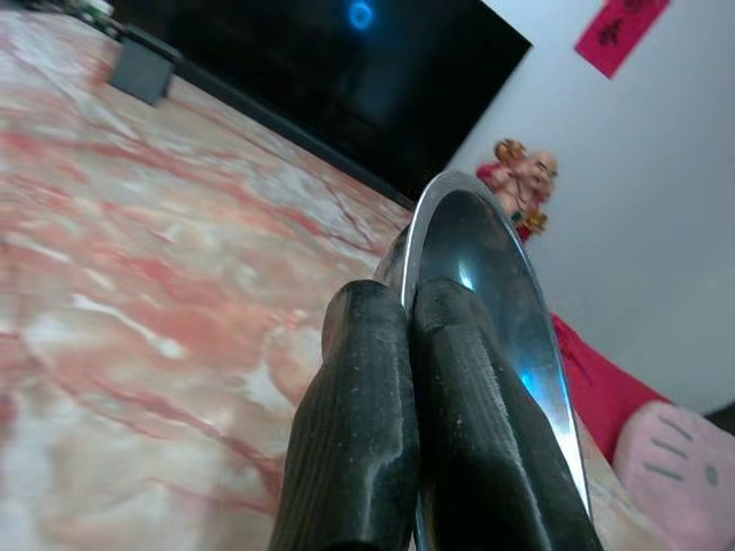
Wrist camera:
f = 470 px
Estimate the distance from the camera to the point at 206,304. 34.7 cm
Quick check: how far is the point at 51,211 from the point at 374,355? 35.9 cm
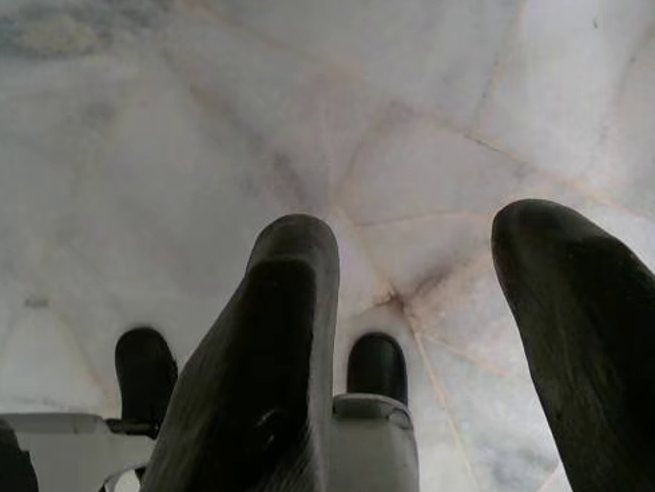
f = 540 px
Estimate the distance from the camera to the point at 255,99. 67.6 cm
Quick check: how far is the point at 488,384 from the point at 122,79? 59.4 cm
